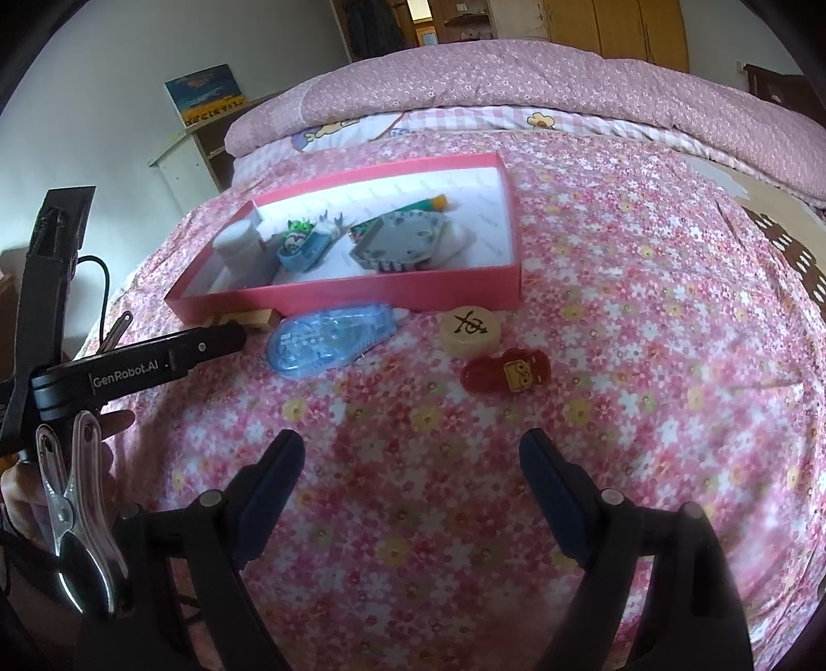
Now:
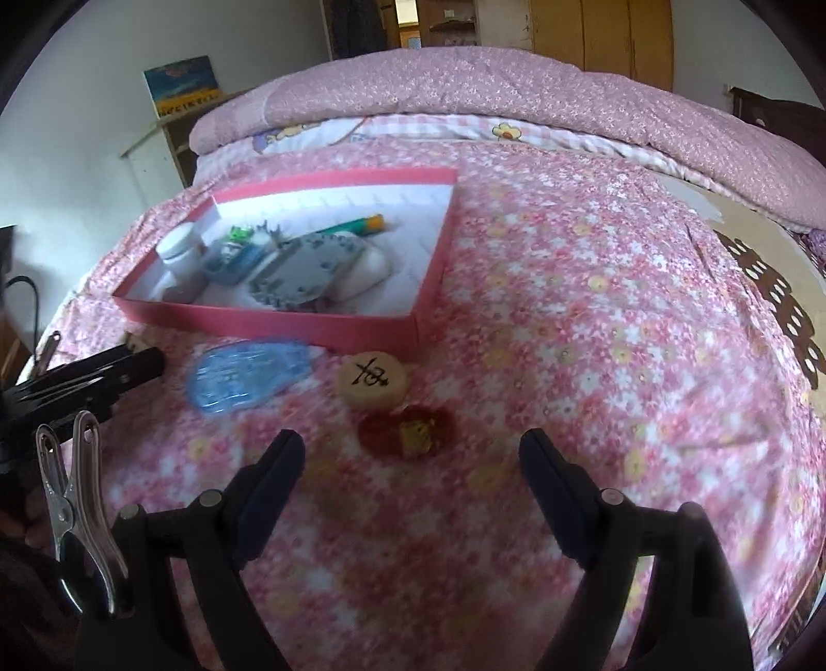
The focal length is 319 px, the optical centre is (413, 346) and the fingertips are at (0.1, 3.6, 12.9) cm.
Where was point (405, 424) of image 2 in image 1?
[509, 364]
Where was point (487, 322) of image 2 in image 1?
[558, 284]
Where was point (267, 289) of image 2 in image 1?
[373, 256]
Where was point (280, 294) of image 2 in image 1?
[390, 259]
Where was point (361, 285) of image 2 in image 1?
[453, 249]
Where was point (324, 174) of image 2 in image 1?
[375, 166]
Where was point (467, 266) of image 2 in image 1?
[533, 238]
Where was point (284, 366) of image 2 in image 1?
[369, 328]
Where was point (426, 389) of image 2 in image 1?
[516, 339]
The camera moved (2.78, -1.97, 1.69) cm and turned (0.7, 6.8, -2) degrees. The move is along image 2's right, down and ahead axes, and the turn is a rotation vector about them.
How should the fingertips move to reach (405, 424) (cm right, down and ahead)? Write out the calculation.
Match in image 1: (509, 364)
Lens distortion: small
Without the rotation = (509, 364) rotated by (-0.7, -6.8, 2) degrees = (468, 370)
Shift in x = 468 - 405 = 63 px
Pixels from centre = 468 - 413 = 55 px
Depth = (focal length * move right - pixels from centre * move ahead) / shift = (319 * 2.78 - 55 * 1.69) / 63 = (886.82 - 92.95) / 63 = 793.87 / 63 = 12.6 cm
Right of the camera = (x - centre x) * depth / focal length = (405 - 413) * 12.6 / 319 = -0.3 cm
Down from the camera = (y - centre y) * depth / focal length = (424 - 346) * 12.6 / 319 = 3.1 cm
From the fingertips = (right, down, depth) - fingertips = (-0.3, 3.1, 12.6) - (0.1, 3.6, 12.9) = (-0.4, -0.5, -0.3) cm
Is that point where the fingertips would close? yes
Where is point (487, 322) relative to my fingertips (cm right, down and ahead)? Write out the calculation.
Match in image 1: (558, 284)
Lens distortion: too large to triangulate
Depth: about 16.7 cm
Right of the camera = (x - centre x) * depth / focal length = (487 - 413) * 16.7 / 319 = 3.9 cm
Down from the camera = (y - centre y) * depth / focal length = (322 - 346) * 16.7 / 319 = -1.3 cm
From the fingertips = (right, down, depth) - fingertips = (3.9, -1.3, 16.7) - (0.1, 3.6, 12.9) = (3.8, -4.9, 3.8) cm
Is that point where the fingertips would close? no
